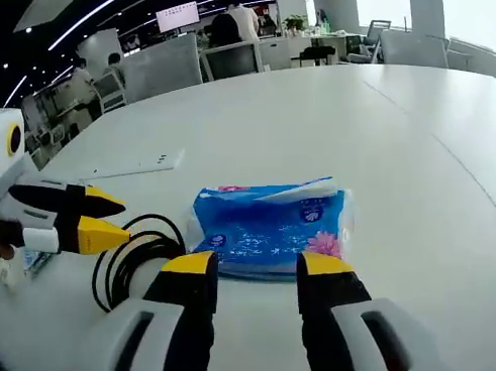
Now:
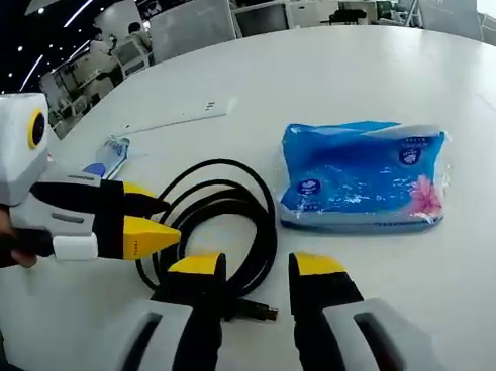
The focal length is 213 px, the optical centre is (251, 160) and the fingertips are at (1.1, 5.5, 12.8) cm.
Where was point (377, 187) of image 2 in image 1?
[273, 242]
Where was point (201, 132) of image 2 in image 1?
[149, 185]
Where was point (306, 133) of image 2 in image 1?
[212, 198]
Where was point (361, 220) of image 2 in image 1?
[255, 269]
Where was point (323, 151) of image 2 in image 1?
[227, 212]
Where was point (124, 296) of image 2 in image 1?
[85, 318]
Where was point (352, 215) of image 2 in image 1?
[247, 265]
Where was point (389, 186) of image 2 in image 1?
[285, 242]
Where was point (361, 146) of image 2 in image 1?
[259, 208]
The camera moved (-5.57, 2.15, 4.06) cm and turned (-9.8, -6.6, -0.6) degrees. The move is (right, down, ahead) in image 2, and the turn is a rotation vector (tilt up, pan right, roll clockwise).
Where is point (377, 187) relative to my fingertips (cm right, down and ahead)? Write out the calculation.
In image 1: (273, 242)
Lens distortion: too large to triangulate
Depth ≈ 13.9 cm
Right of the camera ≈ 9.5 cm
Down from the camera ≈ 2.0 cm
From the fingertips = (right, down, depth) - fingertips = (9.5, 2.0, 13.9) - (1.1, 5.5, 12.8) = (8.4, -3.5, 1.1) cm
Would the fingertips close on that exact spot? no
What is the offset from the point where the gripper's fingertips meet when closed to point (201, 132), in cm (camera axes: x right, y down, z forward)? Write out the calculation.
In image 1: (149, 185)
Lens distortion: too large to triangulate
Depth ≈ 30.2 cm
Right of the camera = (x - centre x) × depth / focal length = (201 - 251) × 30.2 / 213 = -7.1 cm
Down from the camera = (y - centre y) × depth / focal length = (132 - 160) × 30.2 / 213 = -4.0 cm
From the fingertips = (right, down, depth) - fingertips = (-7.1, -4.0, 30.2) - (1.1, 5.5, 12.8) = (-8.2, -9.5, 17.4) cm
Would the fingertips close on that exact spot? no
